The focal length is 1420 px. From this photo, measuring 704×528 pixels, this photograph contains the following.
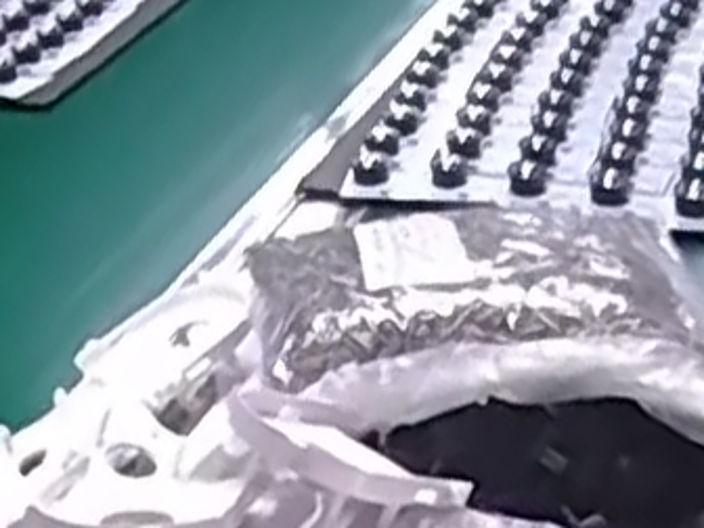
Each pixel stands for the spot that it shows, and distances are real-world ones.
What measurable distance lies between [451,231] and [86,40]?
0.471m

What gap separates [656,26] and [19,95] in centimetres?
44.5

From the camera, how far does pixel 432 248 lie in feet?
2.228

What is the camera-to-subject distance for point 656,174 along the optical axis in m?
0.807

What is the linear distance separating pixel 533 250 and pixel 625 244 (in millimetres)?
63

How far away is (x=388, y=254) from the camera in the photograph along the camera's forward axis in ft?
2.205

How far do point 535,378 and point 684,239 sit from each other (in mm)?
234

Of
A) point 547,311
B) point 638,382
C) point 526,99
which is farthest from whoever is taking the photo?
point 526,99

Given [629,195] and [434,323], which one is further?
[629,195]

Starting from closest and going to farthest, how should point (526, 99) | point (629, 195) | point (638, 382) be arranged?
point (638, 382), point (629, 195), point (526, 99)

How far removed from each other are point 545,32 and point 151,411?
0.453 metres

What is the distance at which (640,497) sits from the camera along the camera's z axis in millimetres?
542

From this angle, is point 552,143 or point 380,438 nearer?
point 380,438

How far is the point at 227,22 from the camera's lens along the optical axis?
4.407ft

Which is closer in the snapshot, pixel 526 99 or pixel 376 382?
pixel 376 382

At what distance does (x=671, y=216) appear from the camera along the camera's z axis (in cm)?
76.2

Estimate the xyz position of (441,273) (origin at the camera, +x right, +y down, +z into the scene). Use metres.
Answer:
(0.042, 0.004, 0.661)

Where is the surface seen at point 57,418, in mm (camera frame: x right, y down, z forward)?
(-136, 71, 660)

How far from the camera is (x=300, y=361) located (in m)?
0.630

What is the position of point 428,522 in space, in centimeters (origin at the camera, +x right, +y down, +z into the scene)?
(2.5, 8.5, 47.0)

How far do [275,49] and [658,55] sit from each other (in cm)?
59.9

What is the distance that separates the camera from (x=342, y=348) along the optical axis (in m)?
0.632

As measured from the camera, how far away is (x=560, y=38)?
96.5 centimetres
